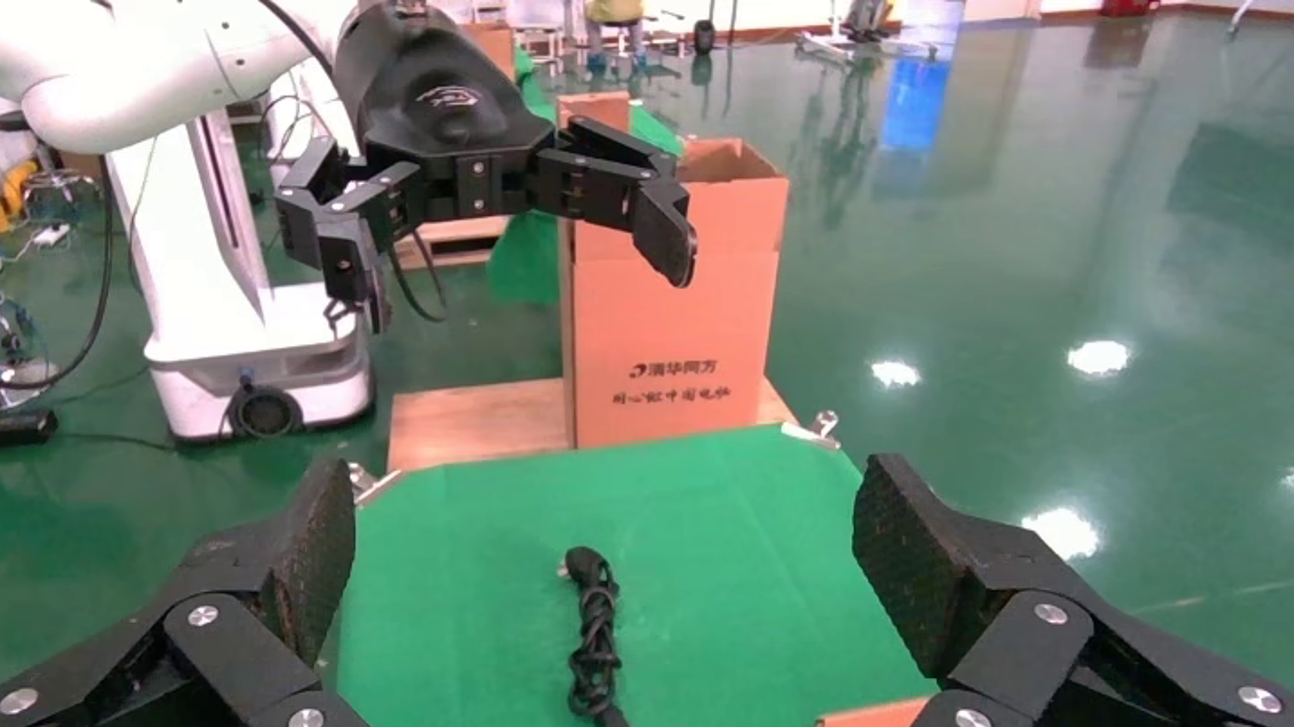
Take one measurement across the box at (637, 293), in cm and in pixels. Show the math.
Real span ≈ 40.4 cm
Endpoints: (561, 295), (772, 290)
Apparent span = √((772 − 561)² + (295 − 290)²) = 211 px
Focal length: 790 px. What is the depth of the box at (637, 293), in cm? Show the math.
Distance = focal length × real span / apparent span = 790 × 40.4 / 211 = 151.3 cm
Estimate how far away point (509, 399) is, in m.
2.290
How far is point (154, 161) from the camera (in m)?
1.846
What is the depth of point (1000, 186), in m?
3.484
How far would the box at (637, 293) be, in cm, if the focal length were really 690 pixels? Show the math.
Distance = focal length × real span / apparent span = 690 × 40.4 / 211 = 132.1 cm
